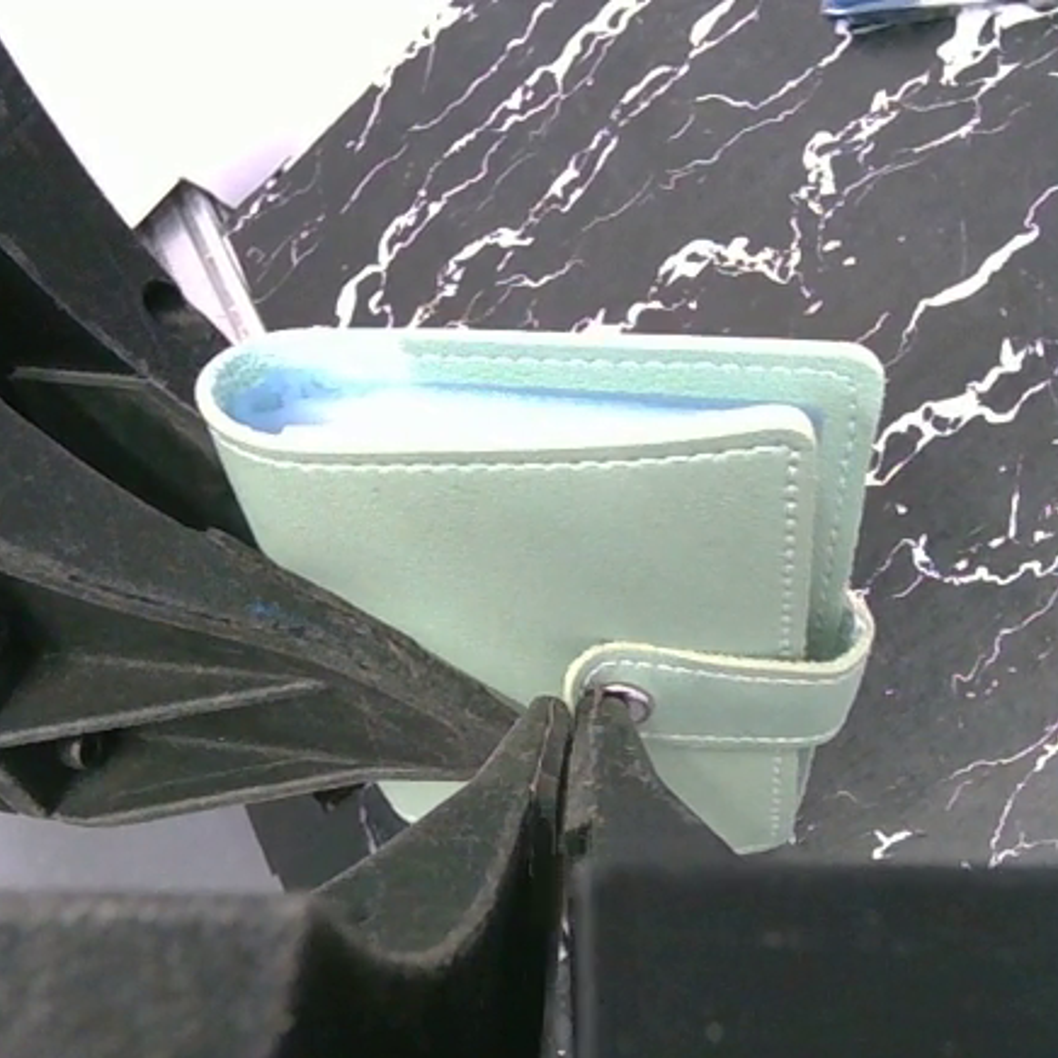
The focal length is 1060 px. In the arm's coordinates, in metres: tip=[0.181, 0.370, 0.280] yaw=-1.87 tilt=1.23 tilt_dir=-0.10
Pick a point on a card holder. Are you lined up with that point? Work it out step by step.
Card holder: at (569, 498)
Spot straight below the gripper: (948, 835)
Gap right in the picture ≈ 0.020 m, ignoring height (the point only appears left of the landing spot because of the viewpoint)
Gap up in the picture ≈ 0.018 m
Picture right, in the arm's axes = (cos(yaw), sin(yaw)) = (cos(-1.87), sin(-1.87)) = (-0.295, -0.956)
Picture up, in the arm's axes = (-sin(yaw), cos(yaw)) = (0.956, -0.295)
Move = gap right · picture right + gap up · picture up = 0.020 · (-0.295, -0.956) + 0.018 · (0.956, -0.295) = (0.011, -0.024) m
Goal = tip + move = (0.181, 0.370) + (0.011, -0.024) = (0.192, 0.346) m
Length of the move = √(0.011² + (-0.024)²) = 0.026 m
Lined up (within 0.02 m)? 0.026 ≥ 0.02, so no
